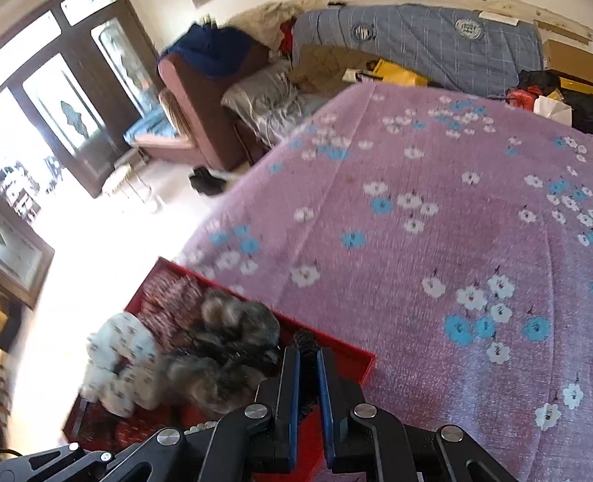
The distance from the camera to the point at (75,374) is 1.225m.
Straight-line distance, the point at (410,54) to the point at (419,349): 1.463m.
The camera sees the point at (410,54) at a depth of 1.108m.
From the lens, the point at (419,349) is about 0.187m away.
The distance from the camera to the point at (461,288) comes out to 0.207m.
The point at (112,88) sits 2.383m from the camera.
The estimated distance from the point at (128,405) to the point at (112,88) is 3.543m.
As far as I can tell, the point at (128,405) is 0.171m from the camera.
